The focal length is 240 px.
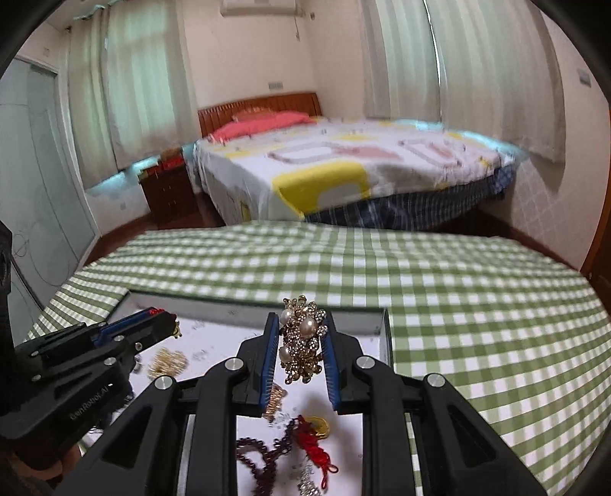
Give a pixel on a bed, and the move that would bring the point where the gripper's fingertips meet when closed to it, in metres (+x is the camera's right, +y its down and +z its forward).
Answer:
[363,172], offset (0.146, -0.237, 0.354)

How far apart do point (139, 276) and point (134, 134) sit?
7.078 feet

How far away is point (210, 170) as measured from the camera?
3.798 feet

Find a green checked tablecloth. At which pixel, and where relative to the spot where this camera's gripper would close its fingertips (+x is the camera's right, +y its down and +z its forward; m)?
(458, 305), offset (0.183, 0.014, 0.088)

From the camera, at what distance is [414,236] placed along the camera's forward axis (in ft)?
1.227

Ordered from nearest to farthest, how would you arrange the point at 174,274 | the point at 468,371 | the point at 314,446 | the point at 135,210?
the point at 314,446 < the point at 468,371 < the point at 174,274 < the point at 135,210

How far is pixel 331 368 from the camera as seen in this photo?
81mm

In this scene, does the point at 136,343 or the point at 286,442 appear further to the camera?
the point at 286,442

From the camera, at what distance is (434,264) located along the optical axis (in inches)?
10.68

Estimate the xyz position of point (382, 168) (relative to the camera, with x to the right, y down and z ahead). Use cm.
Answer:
(20.6, -22.5, 50.9)

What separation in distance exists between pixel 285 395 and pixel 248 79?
2.771m

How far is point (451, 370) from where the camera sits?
6.37 inches

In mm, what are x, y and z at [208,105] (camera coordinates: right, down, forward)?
(-914, -1607, 1881)

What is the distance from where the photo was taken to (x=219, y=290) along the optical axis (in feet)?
0.982

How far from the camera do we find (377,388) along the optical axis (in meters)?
0.063

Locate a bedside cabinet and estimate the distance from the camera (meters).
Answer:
(168,195), 1.818 meters

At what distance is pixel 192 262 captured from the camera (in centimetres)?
36.2

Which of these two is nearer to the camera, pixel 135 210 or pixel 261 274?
pixel 261 274

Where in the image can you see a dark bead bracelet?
[264,458]

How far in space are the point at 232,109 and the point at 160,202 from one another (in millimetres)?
1193

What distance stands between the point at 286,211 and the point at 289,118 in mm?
1856

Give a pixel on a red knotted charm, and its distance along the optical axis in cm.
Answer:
(314, 448), 12.6 cm
